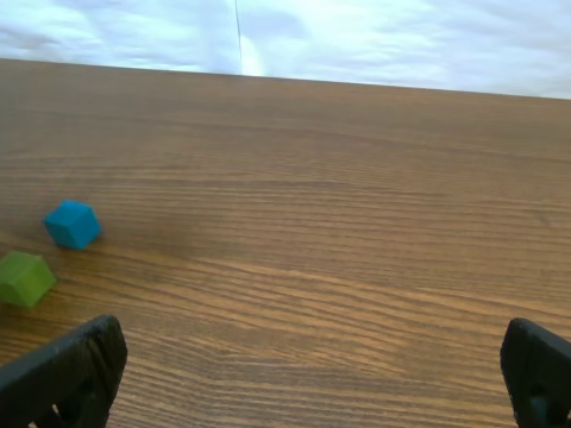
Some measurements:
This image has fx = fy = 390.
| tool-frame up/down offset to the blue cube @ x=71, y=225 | down by 7.5 centimeters |
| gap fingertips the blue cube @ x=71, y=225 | 27.7 centimeters |
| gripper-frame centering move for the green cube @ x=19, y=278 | left by 19.8 centimeters; down by 8.5 centimeters |
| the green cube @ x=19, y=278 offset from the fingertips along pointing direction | 13.3 centimeters |
